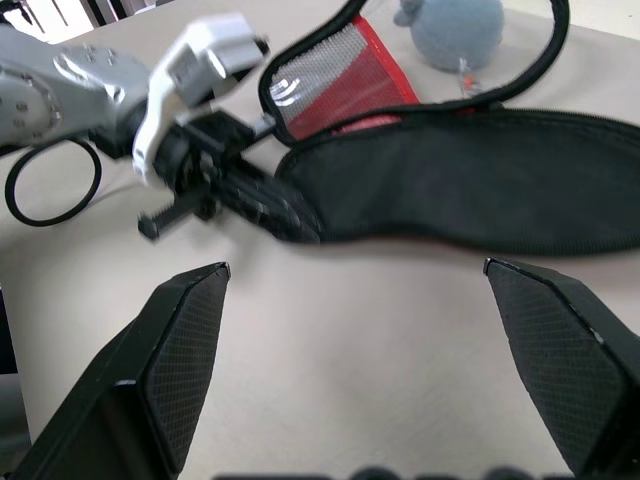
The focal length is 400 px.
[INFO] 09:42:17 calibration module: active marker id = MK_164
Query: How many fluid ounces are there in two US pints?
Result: There are 32 US fluid ounces in two US pints.
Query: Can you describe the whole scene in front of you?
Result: A black zippered case with red trim and a mesh section lies open on a pale surface, and another robot arm's gripper is reaching to its edge from the left. A fuzzy grey-blue object sits behind the case. My own two dark gripper fingers show at the lower left and right of the view.
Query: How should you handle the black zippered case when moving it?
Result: Grip its edge gently and lift slowly.
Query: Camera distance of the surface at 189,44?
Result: Looks like 19.6cm.
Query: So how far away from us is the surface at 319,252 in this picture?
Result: That's 25.4cm.
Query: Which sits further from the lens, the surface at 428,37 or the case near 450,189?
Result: The surface at 428,37 is the more distant one.
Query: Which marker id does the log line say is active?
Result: The active marker id is MK_164.
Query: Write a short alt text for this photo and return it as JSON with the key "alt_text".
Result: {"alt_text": "A robot arm's gripper at a black zippered case with red trim on a pale table, with a fuzzy grey-blue object behind it."}
